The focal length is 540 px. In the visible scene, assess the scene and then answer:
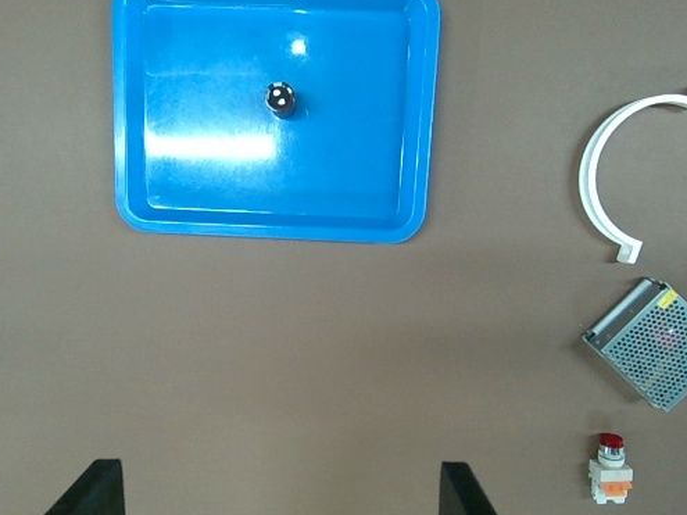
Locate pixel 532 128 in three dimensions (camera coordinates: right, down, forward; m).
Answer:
(0.204, -0.139, 0.600)

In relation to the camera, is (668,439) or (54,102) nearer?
(54,102)

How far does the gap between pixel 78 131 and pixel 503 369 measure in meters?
0.553

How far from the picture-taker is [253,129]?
591 millimetres

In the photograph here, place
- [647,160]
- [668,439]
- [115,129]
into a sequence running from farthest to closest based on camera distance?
[668,439], [647,160], [115,129]

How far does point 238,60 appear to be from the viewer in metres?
0.581

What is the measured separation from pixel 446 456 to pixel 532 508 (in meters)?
0.131

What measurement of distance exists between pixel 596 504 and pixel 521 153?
439 mm

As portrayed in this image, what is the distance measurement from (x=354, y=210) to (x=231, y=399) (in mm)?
266

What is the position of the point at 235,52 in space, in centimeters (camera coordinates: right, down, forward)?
(-11.6, -21.9, 58.0)

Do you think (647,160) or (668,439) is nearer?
(647,160)

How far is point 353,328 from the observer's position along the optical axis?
0.622m

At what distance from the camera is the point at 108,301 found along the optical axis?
1.997ft

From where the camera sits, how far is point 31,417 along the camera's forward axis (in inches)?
24.54

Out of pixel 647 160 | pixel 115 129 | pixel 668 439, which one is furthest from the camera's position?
pixel 668 439

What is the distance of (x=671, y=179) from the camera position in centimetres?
61.1

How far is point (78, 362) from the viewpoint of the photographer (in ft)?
2.023

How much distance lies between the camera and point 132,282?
1.991 ft

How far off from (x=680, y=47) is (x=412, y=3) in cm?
28.8

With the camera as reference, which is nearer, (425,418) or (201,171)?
(201,171)

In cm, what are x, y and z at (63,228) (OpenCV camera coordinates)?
(-31.9, -3.3, 59.6)

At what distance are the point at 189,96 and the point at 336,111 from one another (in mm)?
160

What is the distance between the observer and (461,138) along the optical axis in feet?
1.966
